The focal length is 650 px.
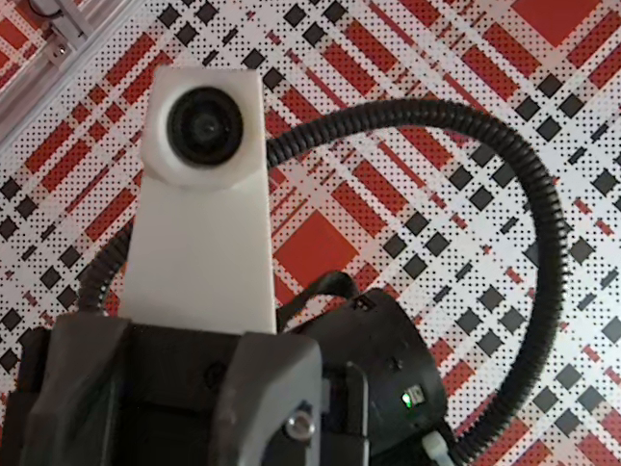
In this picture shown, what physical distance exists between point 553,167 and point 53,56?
57.9 cm

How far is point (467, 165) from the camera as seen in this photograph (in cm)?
78.5

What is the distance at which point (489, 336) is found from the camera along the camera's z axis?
780mm

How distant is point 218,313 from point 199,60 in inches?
24.58

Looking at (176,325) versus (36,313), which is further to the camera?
(36,313)

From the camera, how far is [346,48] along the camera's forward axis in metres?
0.78

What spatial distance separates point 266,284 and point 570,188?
66.9 cm

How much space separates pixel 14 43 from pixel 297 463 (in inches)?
25.24

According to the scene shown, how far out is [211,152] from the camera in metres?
0.19

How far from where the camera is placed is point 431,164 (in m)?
0.78

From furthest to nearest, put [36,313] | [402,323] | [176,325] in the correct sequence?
1. [36,313]
2. [402,323]
3. [176,325]

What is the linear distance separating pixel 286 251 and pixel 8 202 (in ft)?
1.12

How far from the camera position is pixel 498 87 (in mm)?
790

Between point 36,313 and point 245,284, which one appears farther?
point 36,313

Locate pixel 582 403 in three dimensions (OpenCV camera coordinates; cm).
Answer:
(27.8, 17.1, 78.5)

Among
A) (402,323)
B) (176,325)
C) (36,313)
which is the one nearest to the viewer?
(176,325)

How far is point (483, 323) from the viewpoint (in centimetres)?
78.1

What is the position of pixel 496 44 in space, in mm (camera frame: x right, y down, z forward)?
(198, -200, 792)

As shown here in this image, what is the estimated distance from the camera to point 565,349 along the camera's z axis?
2.578 feet

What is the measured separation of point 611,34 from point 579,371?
0.35 m

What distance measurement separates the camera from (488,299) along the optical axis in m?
0.78

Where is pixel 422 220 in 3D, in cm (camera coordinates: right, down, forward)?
(11.6, -1.5, 77.8)
